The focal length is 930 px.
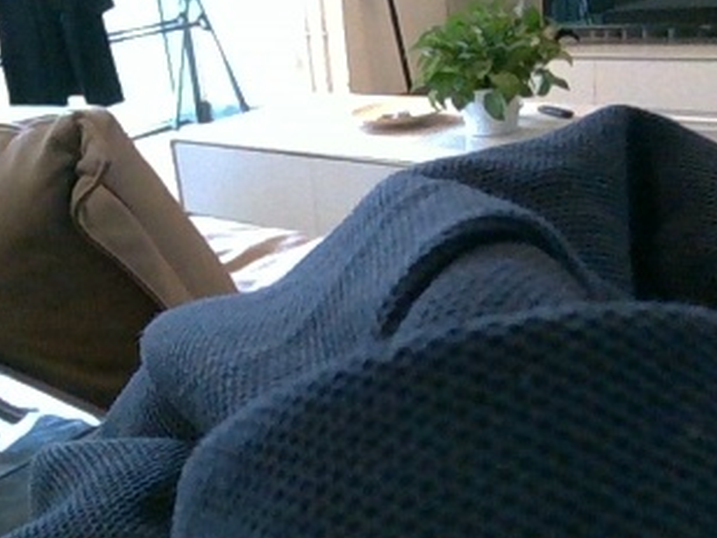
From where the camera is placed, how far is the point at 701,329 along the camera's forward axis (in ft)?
0.202

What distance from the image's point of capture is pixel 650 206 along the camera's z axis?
3.83 inches

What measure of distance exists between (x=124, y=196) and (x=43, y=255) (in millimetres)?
72

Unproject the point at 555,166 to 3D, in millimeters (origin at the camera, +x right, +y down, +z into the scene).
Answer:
(19, -10, 90)

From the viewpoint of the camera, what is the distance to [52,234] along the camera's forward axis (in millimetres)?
639

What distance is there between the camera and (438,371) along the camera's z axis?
6.0 centimetres

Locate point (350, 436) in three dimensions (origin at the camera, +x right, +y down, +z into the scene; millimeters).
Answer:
(-1, 11, 60)

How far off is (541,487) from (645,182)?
4.9 cm

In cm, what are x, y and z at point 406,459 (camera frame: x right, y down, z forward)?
(0.3, 1.2, 5.9)

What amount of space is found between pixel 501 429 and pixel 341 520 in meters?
0.012

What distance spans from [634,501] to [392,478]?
15 millimetres

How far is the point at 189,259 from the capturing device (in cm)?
71.9

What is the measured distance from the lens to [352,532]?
0.058 meters

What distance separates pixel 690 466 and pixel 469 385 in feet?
0.048

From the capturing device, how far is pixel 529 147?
0.305 feet

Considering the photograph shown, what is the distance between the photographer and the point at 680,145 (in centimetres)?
9.9

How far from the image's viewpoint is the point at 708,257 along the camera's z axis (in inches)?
3.76
